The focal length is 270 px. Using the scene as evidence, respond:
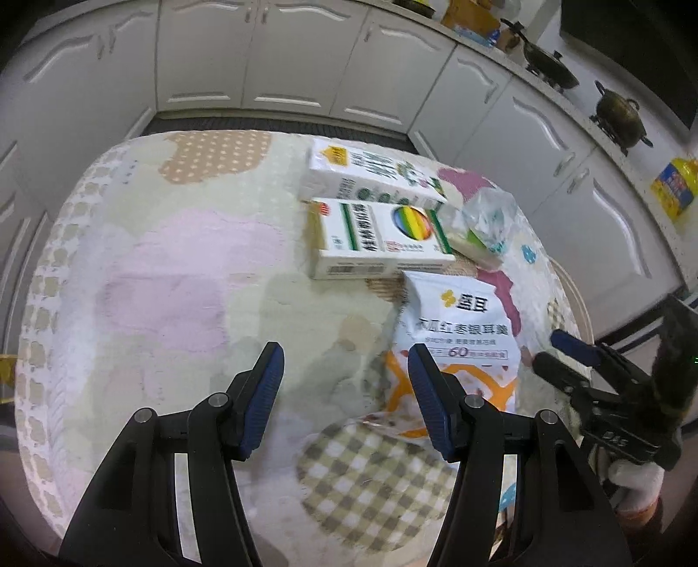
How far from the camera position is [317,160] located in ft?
0.609

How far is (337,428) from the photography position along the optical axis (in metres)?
0.135

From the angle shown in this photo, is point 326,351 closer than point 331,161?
Yes

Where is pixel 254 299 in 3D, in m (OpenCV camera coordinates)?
(-0.056, 0.009, 0.160)

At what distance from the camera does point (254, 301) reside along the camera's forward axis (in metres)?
0.159

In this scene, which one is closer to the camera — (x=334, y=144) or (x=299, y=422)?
(x=299, y=422)

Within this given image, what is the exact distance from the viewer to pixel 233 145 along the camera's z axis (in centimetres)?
22.3

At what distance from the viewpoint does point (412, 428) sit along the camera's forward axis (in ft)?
0.441

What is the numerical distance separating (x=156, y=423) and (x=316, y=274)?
0.130 meters

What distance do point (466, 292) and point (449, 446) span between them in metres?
0.129

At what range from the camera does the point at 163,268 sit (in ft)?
0.488

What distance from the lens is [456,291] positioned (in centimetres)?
17.2

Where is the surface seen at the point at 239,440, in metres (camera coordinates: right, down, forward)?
(-0.030, 0.044, 0.062)

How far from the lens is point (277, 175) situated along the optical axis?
0.718 feet

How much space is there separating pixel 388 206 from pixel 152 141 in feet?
0.828

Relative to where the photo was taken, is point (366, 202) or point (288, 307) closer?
point (288, 307)

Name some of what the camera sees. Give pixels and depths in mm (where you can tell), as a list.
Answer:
- rainbow disc [413, 223]: 193 mm
- crumpled clear plastic bag [484, 218]
- patchwork tablecloth [174, 279]: 148 mm
- orange-and-white food pouch [457, 340]: 148 mm

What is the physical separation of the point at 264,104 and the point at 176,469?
4.637ft
